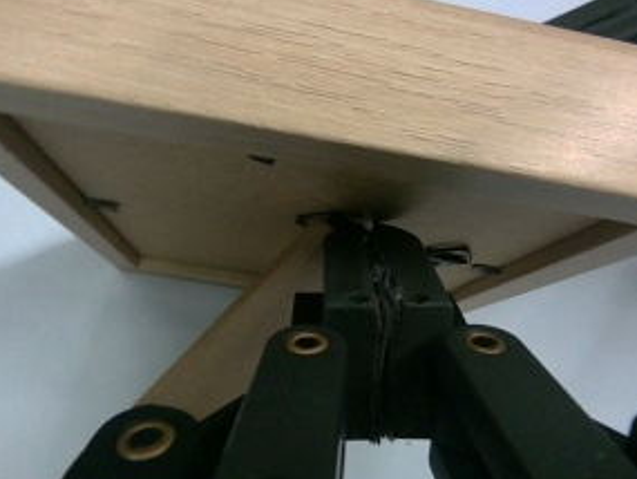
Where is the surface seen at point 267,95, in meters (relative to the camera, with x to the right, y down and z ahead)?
(-0.007, -0.019, 0.065)

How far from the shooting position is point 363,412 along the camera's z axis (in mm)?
77

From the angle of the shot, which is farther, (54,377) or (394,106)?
(54,377)

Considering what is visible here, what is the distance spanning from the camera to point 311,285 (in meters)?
0.098

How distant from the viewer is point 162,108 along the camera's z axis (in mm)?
70

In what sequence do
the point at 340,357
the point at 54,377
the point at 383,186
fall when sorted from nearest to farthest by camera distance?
the point at 340,357 → the point at 383,186 → the point at 54,377

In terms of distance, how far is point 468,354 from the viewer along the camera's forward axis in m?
0.067

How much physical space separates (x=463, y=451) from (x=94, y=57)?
7.4cm

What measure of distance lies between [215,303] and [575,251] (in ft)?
0.377

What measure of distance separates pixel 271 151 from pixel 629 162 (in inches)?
2.30

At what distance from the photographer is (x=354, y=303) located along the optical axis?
0.248 ft

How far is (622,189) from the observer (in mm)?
78

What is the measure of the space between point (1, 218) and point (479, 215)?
6.68 inches

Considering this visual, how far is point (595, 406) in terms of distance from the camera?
0.553 ft

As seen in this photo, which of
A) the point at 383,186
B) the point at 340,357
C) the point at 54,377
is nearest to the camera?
the point at 340,357

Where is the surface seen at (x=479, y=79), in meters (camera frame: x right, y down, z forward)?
(0.026, -0.026, 0.079)

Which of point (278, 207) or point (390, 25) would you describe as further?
point (278, 207)

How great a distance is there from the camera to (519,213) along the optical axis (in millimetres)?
103

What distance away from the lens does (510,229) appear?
11.3 cm

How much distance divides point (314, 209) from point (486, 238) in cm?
4.7

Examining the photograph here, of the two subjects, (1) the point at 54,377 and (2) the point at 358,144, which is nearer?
(2) the point at 358,144

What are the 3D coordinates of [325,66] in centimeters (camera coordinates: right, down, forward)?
(0.1, -2.4, 6.7)

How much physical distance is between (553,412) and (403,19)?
5.6 cm
